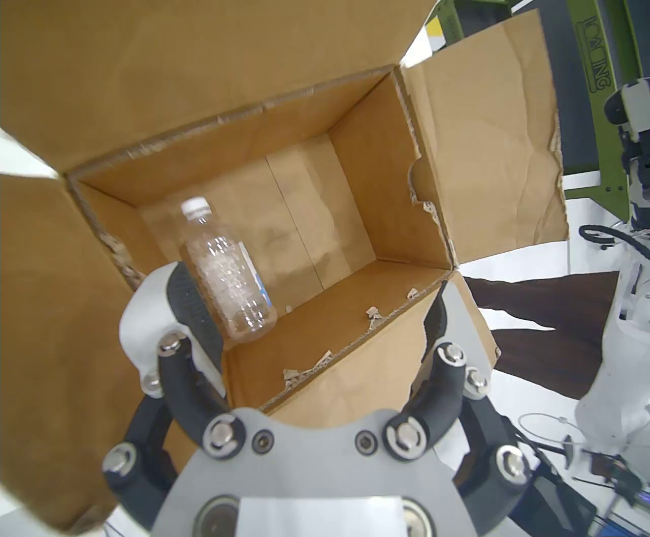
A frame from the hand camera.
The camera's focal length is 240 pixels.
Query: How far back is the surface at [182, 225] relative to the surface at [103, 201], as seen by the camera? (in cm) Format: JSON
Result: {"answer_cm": 12.8}
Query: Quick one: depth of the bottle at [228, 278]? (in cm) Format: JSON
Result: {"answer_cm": 29.4}
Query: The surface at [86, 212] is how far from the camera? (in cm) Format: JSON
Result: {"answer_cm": 15.1}
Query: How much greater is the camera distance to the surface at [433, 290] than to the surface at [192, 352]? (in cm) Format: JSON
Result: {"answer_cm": 19.7}
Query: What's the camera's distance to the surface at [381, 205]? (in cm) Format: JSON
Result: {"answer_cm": 35.4}
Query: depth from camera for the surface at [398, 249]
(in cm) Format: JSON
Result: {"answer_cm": 36.9}
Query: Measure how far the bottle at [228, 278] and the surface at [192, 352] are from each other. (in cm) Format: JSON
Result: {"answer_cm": 21.7}
